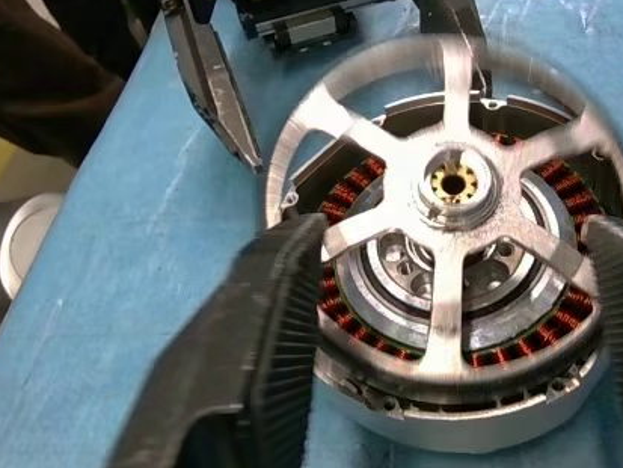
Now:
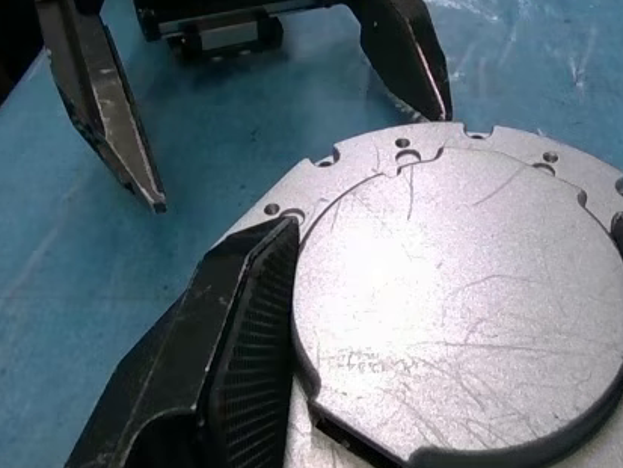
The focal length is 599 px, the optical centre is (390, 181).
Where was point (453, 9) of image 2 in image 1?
out of view
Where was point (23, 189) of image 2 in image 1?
[153, 145]
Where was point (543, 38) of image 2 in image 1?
out of view
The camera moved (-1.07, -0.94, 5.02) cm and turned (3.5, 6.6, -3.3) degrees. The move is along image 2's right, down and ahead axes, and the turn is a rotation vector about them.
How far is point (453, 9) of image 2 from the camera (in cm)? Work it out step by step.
Match in image 1: out of view, so can't triangulate
Depth ≈ 24.9 cm
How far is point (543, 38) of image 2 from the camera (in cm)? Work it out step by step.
Match in image 1: out of view, so can't triangulate
Depth ≈ 23.4 cm
